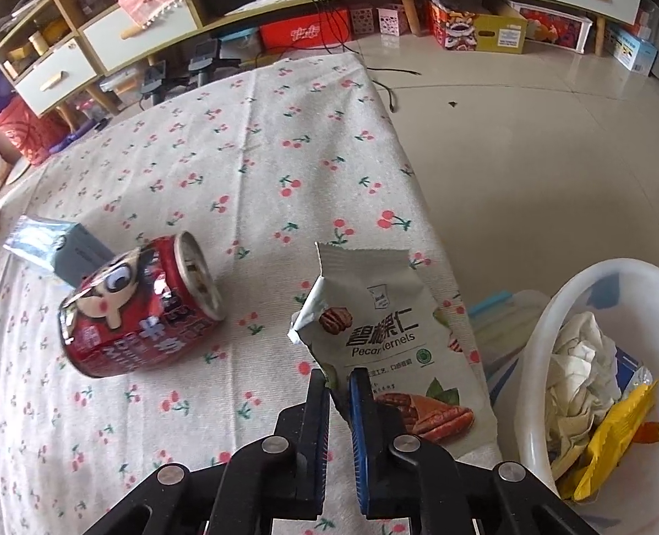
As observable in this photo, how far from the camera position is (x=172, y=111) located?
285 mm

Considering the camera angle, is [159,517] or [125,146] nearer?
[159,517]

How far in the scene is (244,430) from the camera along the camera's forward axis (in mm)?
140

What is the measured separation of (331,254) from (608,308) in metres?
0.222

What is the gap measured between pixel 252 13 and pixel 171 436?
3.502 feet

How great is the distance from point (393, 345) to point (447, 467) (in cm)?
7.0

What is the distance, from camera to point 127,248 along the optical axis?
0.209m

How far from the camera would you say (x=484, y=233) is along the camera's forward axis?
1.727ft

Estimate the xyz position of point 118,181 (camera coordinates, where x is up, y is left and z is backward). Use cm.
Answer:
(7.9, 18.6, -25.2)

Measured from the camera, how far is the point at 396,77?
78.1 centimetres

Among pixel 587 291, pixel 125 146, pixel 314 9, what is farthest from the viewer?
pixel 314 9

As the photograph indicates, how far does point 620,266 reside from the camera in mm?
156

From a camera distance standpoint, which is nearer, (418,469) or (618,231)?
(418,469)

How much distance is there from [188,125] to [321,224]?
0.571 ft

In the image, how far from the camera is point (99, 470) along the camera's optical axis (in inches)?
5.45

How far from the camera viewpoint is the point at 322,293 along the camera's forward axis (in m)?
0.130

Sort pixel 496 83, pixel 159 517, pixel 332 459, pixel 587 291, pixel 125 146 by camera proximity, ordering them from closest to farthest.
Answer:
1. pixel 159 517
2. pixel 332 459
3. pixel 587 291
4. pixel 125 146
5. pixel 496 83

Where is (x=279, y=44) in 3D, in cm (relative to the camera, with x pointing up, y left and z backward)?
(73.2, 16.5, -92.5)

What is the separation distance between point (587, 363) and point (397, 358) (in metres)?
0.105

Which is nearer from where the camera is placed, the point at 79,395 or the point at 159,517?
the point at 159,517

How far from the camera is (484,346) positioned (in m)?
0.326

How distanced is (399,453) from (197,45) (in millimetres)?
1176

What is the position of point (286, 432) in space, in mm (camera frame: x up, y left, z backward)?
(-44, 12, -82)
